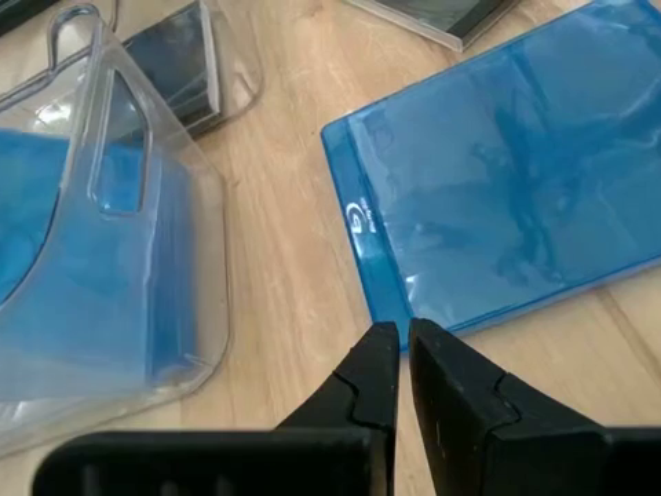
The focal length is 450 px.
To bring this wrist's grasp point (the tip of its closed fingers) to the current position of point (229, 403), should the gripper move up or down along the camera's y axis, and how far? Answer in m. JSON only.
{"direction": "down", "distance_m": 0.050}

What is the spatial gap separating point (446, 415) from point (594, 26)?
0.22 meters

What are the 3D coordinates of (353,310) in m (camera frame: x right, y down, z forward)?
(0.011, 0.029, 0.203)

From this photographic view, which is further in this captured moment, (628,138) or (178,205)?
(178,205)

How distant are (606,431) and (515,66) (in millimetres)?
220

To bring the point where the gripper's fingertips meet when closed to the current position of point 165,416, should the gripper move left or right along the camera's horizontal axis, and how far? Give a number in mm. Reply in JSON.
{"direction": "left", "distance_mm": 94}

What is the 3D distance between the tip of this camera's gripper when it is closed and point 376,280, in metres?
0.09

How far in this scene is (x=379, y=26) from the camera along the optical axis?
29.7cm

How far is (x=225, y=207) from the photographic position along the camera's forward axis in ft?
0.88

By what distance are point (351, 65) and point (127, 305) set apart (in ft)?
0.64

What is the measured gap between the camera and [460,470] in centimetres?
6.9

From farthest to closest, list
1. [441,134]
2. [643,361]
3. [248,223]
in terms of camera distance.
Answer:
[248,223], [441,134], [643,361]

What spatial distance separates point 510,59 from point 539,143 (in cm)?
5.6

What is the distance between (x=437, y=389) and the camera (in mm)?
80

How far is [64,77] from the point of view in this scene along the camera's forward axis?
0.822ft

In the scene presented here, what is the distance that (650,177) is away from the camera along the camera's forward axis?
166 mm

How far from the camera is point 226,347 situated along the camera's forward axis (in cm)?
22.0

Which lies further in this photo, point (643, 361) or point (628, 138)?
point (628, 138)

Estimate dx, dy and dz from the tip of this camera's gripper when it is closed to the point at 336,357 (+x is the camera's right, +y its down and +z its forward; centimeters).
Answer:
(-1.4, 2.8, 8.7)

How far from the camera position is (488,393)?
0.07 metres

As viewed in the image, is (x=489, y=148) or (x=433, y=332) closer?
(x=433, y=332)

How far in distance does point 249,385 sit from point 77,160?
0.387ft

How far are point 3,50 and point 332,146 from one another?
510 mm

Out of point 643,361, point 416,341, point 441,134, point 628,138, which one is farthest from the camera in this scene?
point 441,134

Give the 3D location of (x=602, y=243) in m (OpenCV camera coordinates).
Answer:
(0.103, -0.002, 0.162)

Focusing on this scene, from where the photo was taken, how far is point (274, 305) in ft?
0.72

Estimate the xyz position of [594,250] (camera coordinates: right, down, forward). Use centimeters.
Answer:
(10.0, 0.1, 16.2)
